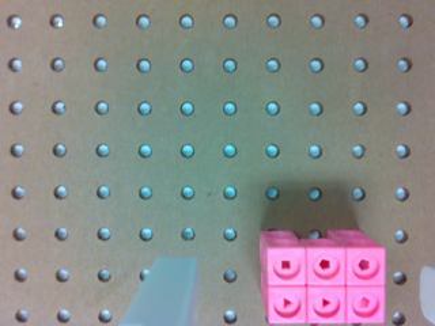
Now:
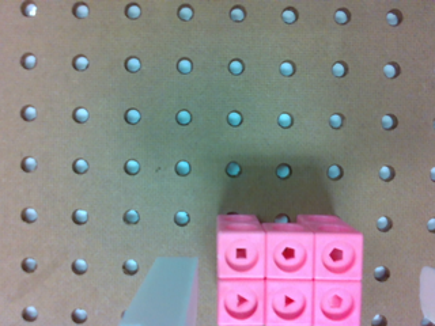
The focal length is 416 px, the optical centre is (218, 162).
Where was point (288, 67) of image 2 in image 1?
[316, 107]
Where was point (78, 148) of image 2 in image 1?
[143, 178]
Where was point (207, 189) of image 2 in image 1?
[250, 210]
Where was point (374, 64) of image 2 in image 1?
[389, 104]
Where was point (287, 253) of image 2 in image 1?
[323, 264]
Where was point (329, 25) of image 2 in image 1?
[350, 72]
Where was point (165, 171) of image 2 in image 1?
[215, 196]
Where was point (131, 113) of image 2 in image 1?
[185, 148]
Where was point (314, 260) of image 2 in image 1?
[346, 269]
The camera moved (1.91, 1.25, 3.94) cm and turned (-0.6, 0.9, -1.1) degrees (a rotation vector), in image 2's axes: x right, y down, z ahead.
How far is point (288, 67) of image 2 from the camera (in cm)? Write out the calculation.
In image 1: (316, 107)
Lens distortion: small
Without the rotation = (316, 107) rotated by (0.6, -0.9, 1.1) degrees = (310, 105)
Shift in y = 105 - 67 = 38 px
Pixels from centre = 105 - 162 = -57 px
Depth = (focal length · move down - pixels from centre · move ahead) / shift = (416 · 1.25 - (-57) · 3.94) / 38 = (520 - (-224.58)) / 38 = 744.58 / 38 = 19.6 cm
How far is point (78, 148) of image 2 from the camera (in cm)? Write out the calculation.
In image 1: (143, 178)
Lens distortion: small
Without the rotation = (143, 178) rotated by (0.6, -0.9, 1.1) degrees = (136, 172)
Shift in x = 136 - 78 = 58 px
Pixels from centre = 136 - 218 = -82 px
Depth = (focal length · move right - pixels from centre · move ahead) / shift = (416 · 1.91 - (-82) · 3.94) / 58 = (794.56 - (-323.08)) / 58 = 1117.64 / 58 = 19.3 cm
